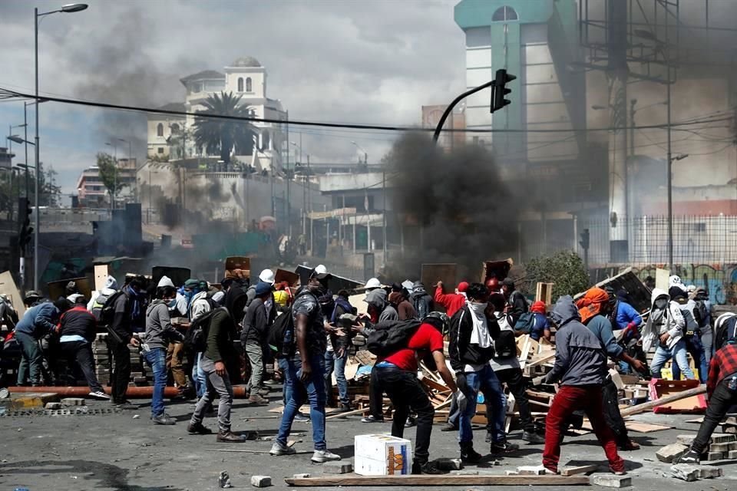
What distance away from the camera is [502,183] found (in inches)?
1387

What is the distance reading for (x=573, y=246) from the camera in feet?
141

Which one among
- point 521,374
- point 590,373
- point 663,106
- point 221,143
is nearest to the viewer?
point 590,373

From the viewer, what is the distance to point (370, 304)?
10.0 meters

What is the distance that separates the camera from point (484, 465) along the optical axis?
8.14 m

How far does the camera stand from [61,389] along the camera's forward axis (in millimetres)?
12922

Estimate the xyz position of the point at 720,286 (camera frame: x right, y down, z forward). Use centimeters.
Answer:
(1248, 146, 3250)

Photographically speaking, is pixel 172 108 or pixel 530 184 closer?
pixel 530 184

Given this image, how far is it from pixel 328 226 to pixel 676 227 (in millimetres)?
35470

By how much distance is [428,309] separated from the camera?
48.4 ft

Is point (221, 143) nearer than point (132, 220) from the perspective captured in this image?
No

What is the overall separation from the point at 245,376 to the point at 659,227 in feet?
101

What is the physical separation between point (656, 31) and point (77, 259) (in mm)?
28317

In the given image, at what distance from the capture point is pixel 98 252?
146 ft

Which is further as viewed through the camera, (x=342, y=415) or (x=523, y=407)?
(x=342, y=415)

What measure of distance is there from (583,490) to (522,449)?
72.2 inches

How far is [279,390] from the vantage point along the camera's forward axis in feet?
45.9

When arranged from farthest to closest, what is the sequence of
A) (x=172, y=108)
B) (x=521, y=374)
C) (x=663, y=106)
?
(x=172, y=108) → (x=663, y=106) → (x=521, y=374)

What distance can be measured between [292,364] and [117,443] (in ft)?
7.68

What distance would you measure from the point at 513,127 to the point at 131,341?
4947 cm

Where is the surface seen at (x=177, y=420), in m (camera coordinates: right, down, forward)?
(-2.34, 2.14, 11.22)

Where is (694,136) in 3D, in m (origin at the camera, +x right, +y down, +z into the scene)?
(16.90, -5.63, 47.53)

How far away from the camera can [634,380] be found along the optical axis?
514 inches
